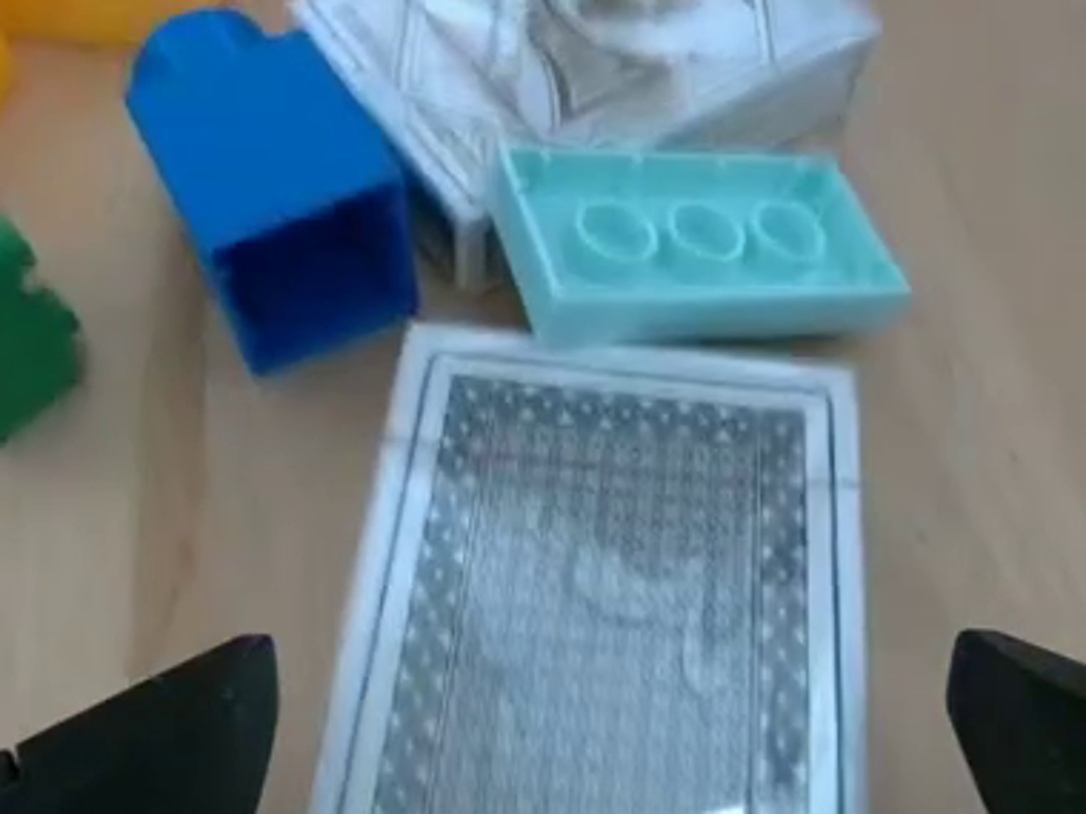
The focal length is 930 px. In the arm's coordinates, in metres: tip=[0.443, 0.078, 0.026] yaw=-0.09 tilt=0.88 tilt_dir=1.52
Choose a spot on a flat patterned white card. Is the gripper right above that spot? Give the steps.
Flat patterned white card: pixel (587, 678)
Going straight down, the gripper lands at: (610, 685)
Error right in the picture ~ -0.003 m
Error up in the picture ~ 0.001 m
Picture right, in the arm's axes = (cos(yaw), sin(yaw)) = (cos(-0.09), sin(-0.09)) = (0.996, -0.090)
Picture up, in the arm's axes = (-sin(yaw), cos(yaw)) = (0.090, 0.996)
Move = error right * picture right + error up * picture up = -0.003 * (0.996, -0.090) + 0.001 * (0.090, 0.996) = (-0.003, 0.001) m
Target = tip + move = (0.443, 0.078) + (-0.003, 0.001) = (0.440, 0.079) m
Distance to move = sqrt((-0.003)**2 + 0.001**2) = 0.003 m
Lined up (within 0.02 m)? 0.003 < 0.02, so yes
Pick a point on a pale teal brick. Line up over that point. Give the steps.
Pale teal brick: pixel (704, 241)
Going straight down, the gripper lands at: (610, 685)
Error right in the picture ~ 0.018 m
Error up in the picture ~ 0.074 m
Picture right, in the arm's axes = (cos(yaw), sin(yaw)) = (cos(-0.09), sin(-0.09)) = (0.996, -0.090)
Picture up, in the arm's axes = (-sin(yaw), cos(yaw)) = (0.090, 0.996)
Move = error right * picture right + error up * picture up = 0.018 * (0.996, -0.090) + 0.074 * (0.090, 0.996) = (0.025, 0.072) m
Target = tip + move = (0.443, 0.078) + (0.025, 0.072) = (0.468, 0.150) m
Distance to move = sqrt(0.025**2 + 0.072**2) = 0.076 m
Lined up before the move (within 0.02 m)? 0.076 >= 0.02, so no
